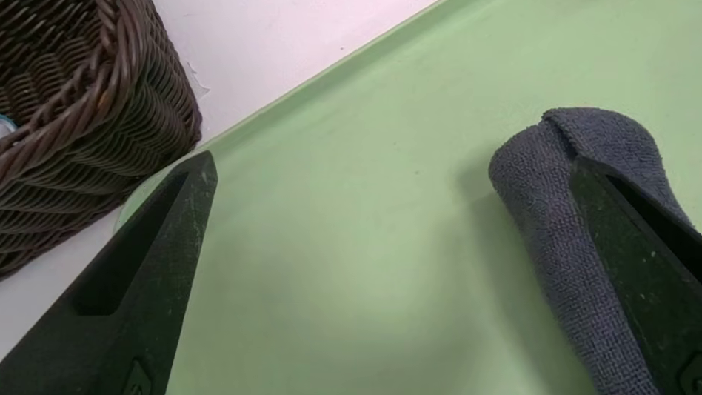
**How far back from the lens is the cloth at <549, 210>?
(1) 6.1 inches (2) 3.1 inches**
(1) 6.1 inches

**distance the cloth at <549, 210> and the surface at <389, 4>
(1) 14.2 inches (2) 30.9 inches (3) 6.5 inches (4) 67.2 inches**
(3) 6.5 inches

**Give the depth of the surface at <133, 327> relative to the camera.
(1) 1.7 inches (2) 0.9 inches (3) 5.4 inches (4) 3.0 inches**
(4) 3.0 inches

